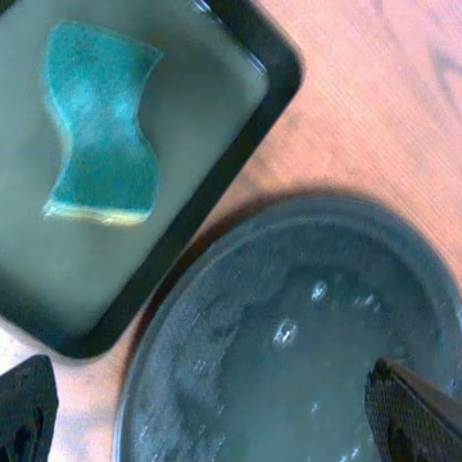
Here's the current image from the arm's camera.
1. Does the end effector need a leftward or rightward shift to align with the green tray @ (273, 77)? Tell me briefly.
Horizontally, the green tray @ (273, 77) is offset from the gripper to the right.
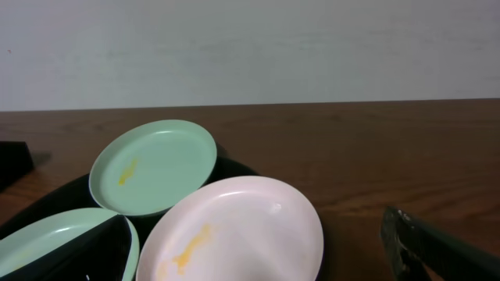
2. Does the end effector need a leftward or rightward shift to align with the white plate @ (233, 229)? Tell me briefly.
Horizontally, the white plate @ (233, 229) is offset from the gripper to the left.
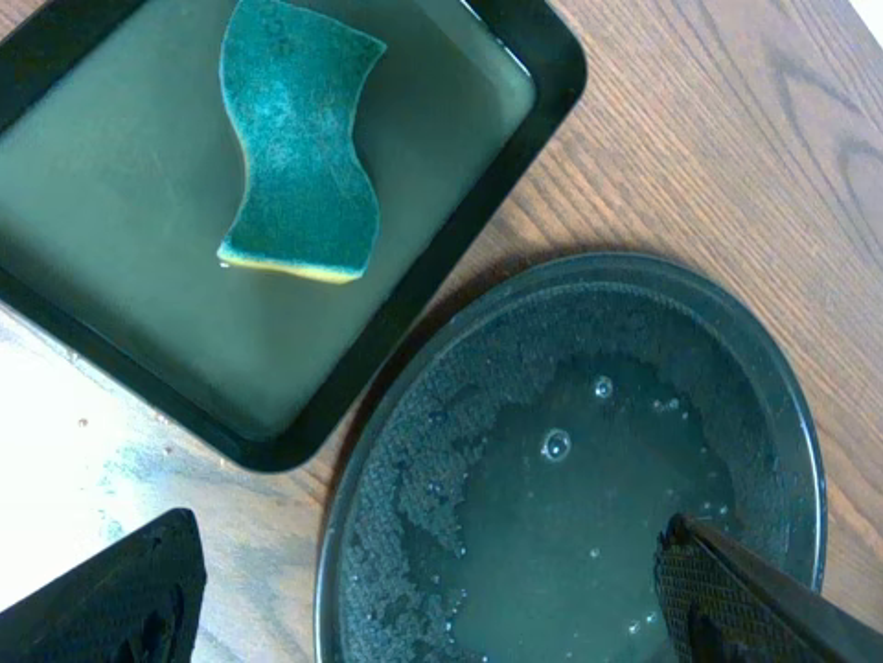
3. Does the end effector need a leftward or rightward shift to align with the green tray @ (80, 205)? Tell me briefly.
Horizontally, the green tray @ (80, 205) is offset from the gripper to the left.
